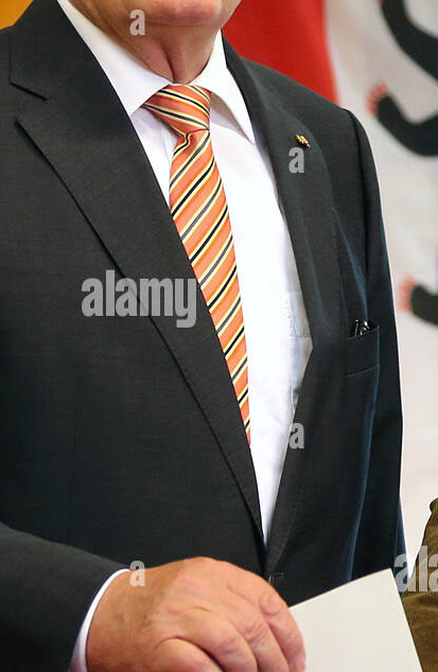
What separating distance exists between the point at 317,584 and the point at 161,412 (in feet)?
1.07

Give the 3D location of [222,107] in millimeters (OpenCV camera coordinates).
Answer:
(4, -267, 4174)

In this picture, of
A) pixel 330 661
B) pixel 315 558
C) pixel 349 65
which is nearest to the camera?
pixel 330 661

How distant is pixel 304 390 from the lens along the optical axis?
3.81m

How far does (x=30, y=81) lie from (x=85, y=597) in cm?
105

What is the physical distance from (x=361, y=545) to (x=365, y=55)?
14.1 ft

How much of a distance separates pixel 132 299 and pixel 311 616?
2.97 feet

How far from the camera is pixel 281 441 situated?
3803 mm

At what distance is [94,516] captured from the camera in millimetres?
3576

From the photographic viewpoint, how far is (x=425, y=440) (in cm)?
830

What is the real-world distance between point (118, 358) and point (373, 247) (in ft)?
3.05

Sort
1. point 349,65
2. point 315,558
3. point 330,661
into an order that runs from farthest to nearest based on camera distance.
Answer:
point 349,65, point 315,558, point 330,661

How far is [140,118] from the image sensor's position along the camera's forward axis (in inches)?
158

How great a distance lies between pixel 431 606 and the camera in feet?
13.3

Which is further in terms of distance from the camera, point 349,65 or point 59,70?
point 349,65

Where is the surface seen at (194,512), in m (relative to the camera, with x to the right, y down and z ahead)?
(-0.02, 0.18, 3.61)

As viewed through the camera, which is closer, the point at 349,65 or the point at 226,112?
the point at 226,112

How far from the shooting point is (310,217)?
415 cm

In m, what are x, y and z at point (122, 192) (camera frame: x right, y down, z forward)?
(-0.10, -0.15, 3.75)

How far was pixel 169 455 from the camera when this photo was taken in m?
3.60

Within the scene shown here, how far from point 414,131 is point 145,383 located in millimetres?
4854

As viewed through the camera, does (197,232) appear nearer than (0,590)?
No

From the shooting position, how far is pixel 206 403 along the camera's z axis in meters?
3.63
